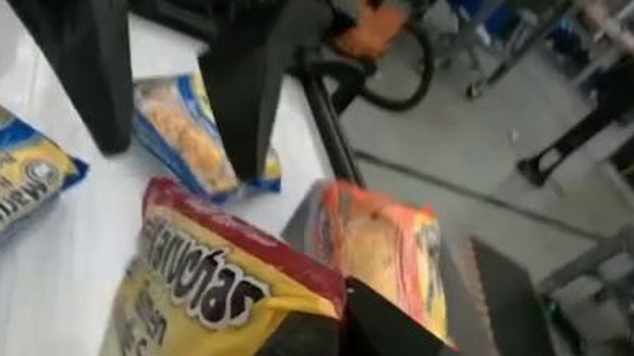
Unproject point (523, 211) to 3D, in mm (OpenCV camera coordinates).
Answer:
(1245, 210, 3283)

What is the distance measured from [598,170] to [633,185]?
34.8 cm

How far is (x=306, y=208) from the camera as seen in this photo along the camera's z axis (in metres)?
0.397

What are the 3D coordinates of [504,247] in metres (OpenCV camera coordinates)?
(0.973, 0.369, 2.818)

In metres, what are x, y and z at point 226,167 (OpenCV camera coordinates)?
(-0.074, -0.008, 0.422)

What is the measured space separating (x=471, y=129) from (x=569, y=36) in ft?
7.360

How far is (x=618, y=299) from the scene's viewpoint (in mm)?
2615

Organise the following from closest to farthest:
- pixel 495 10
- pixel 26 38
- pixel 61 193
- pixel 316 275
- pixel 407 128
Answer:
pixel 316 275 → pixel 61 193 → pixel 26 38 → pixel 407 128 → pixel 495 10

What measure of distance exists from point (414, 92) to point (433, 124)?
0.772 ft

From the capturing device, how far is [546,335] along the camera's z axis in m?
2.471

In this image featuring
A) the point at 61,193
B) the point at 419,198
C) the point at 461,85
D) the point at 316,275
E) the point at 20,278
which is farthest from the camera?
the point at 461,85

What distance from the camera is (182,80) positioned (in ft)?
1.516

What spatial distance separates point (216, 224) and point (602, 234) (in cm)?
424.8

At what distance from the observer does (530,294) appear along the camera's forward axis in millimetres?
2637

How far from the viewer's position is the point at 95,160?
1.270ft

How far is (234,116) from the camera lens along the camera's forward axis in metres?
0.211

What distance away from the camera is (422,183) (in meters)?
2.725

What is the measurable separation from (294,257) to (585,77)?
552.6 cm

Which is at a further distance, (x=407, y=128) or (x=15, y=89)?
(x=407, y=128)

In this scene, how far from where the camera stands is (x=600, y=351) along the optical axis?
2.503m

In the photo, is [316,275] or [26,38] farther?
[26,38]

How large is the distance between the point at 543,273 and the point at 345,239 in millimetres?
2807

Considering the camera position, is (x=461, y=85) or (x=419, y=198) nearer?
(x=419, y=198)
